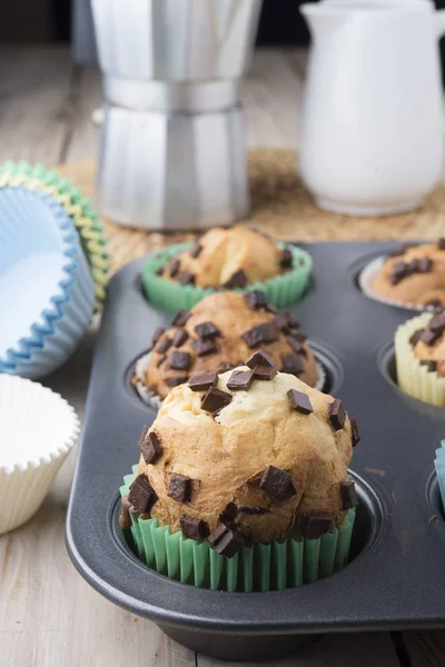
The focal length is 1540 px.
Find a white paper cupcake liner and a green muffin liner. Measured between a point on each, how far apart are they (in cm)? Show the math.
White paper cupcake liner: at (158, 400), depth ≈ 57.1 cm
Green muffin liner: at (245, 561), depth ≈ 44.7 cm
Offset across the image ≈ 5.1 cm
Depth offset = 57.1 - 44.7 = 12.4 cm
Total distance = √(offset across the image² + depth offset²) = √(5.1² + 12.4²) = 13.4 cm
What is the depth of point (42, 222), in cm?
65.8
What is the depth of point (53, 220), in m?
0.642
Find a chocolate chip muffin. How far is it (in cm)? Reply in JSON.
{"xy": [247, 458], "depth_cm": 44.9}
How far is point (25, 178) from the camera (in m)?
0.653
